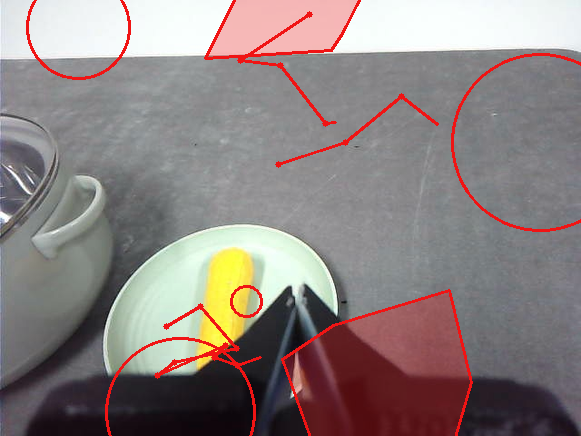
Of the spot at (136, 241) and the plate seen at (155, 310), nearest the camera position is the plate seen at (155, 310).
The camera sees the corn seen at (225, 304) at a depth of 0.340m.
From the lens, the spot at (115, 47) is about 0.792m away.
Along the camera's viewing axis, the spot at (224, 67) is 0.743m out.
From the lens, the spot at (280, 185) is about 0.505m away.
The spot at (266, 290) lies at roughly 0.392m from the camera.
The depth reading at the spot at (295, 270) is 0.400m.
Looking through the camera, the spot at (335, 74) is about 0.693m away.
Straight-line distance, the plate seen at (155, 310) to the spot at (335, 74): 0.492m.
